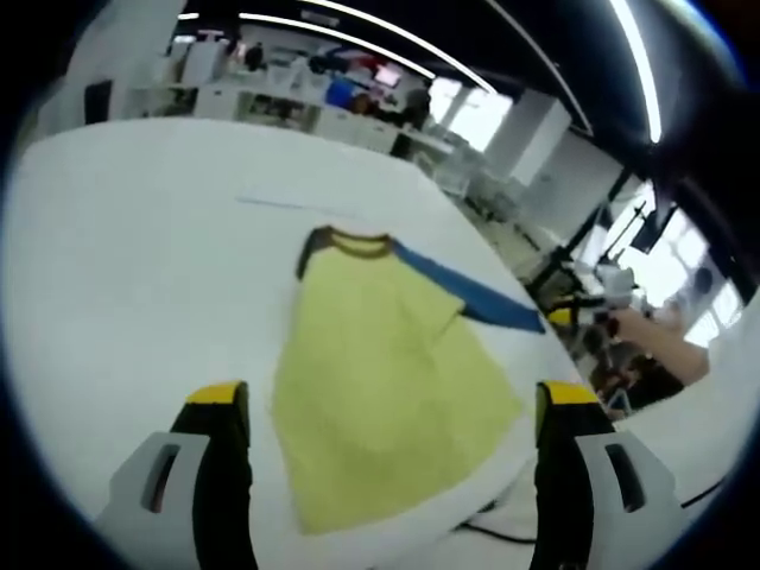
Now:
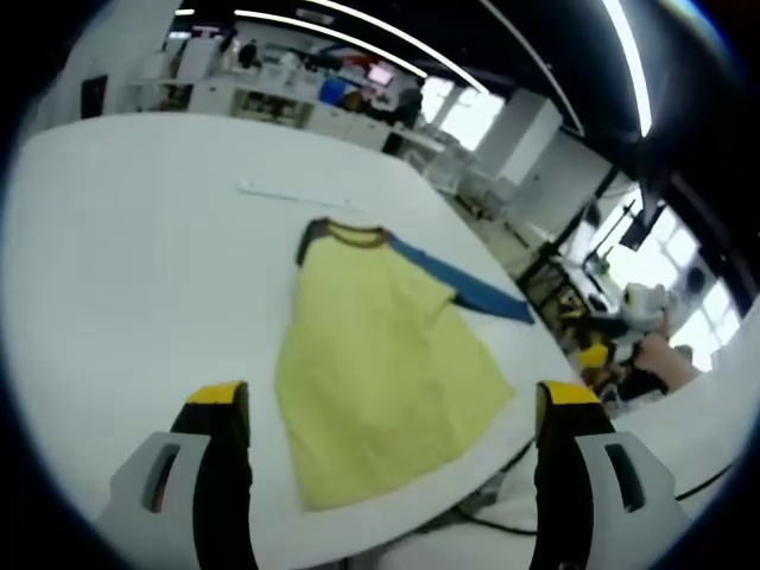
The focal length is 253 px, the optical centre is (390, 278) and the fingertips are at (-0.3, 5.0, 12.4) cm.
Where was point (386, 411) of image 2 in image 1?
[388, 432]
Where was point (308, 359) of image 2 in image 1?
[306, 378]
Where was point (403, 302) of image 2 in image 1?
[409, 315]
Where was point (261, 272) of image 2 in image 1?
[260, 285]
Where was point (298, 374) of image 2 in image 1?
[296, 392]
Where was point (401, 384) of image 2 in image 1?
[405, 403]
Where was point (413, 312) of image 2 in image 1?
[420, 326]
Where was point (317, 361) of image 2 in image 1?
[317, 380]
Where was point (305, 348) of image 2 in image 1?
[304, 366]
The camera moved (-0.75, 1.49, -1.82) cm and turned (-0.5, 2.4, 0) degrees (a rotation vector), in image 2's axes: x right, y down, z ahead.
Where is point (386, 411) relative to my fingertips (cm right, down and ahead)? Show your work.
Match in image 1: (388, 432)
Lens distortion: too large to triangulate
Depth by eye ≈ 24.9 cm
Right of the camera ≈ -0.5 cm
Down from the camera ≈ 14.5 cm
From the fingertips = (right, down, depth) - fingertips = (-0.5, 14.5, 24.9) - (-0.3, 5.0, 12.4) = (-0.2, 9.5, 12.5) cm
Between the fingers? no
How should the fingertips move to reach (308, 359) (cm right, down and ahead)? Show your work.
Match in image 1: (306, 378)
Lens distortion: too large to triangulate
Depth by eye ≈ 25.2 cm
Right of the camera ≈ -8.9 cm
Down from the camera ≈ 8.7 cm
From the fingertips = (right, down, depth) - fingertips = (-8.9, 8.7, 25.2) - (-0.3, 5.0, 12.4) = (-8.6, 3.7, 12.8) cm
Between the fingers? no
